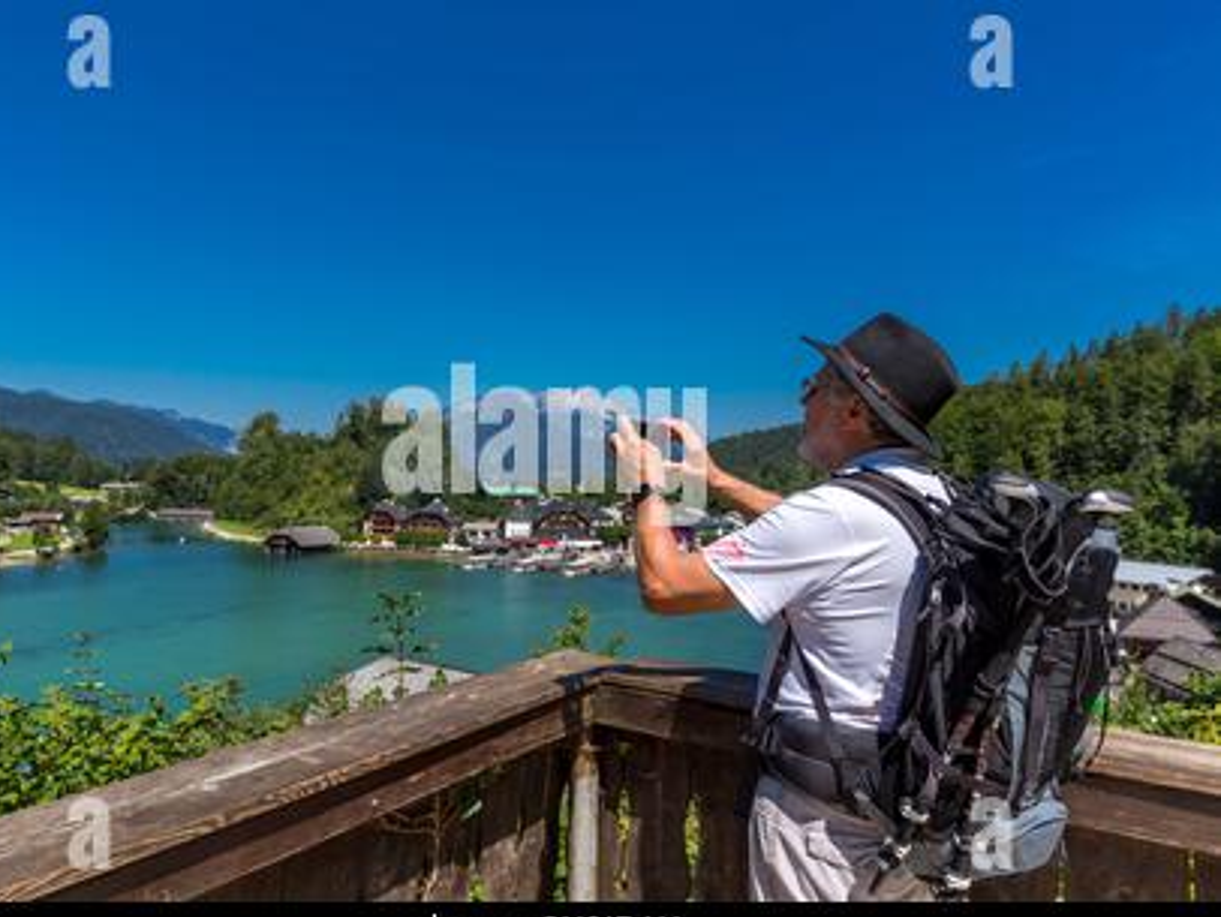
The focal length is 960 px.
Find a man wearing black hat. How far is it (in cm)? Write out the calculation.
Position in the image: (816, 596)
Endpoints: (798, 897), (828, 350)
Size in the image = √((828 - 798)² + (897 - 350)²) = 548 px
True size ≈ 99.1 cm
Depth = focal length × true size / size in the image = 960 × 99.1 / 548 = 173.6 cm
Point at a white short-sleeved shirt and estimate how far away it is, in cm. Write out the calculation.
Position in the image: (834, 590)
Endpoints: (840, 723), (843, 470)
Size in the image = √((843 - 840)² + (723 - 470)²) = 253 px
True size ≈ 44.2 cm
Depth = focal length × true size / size in the image = 960 × 44.2 / 253 = 167.7 cm
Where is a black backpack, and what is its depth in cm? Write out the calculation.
Position in the image: (972, 680)
Endpoints: (876, 882), (1045, 482)
Size in the image = √((1045 - 876)² + (882 - 482)²) = 434 px
True size ≈ 70.3 cm
Depth = focal length × true size / size in the image = 960 × 70.3 / 434 = 155.5 cm
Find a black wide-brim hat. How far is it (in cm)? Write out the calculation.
Position in the image: (897, 374)
Endpoints: (852, 332), (936, 443)
Size in the image = √((936 - 852)² + (443 - 332)²) = 139 px
True size ≈ 26.9 cm
Depth = focal length × true size / size in the image = 960 × 26.9 / 139 = 185.8 cm
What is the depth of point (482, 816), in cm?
214.2
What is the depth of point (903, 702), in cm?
163.6
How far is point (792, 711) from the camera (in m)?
1.77
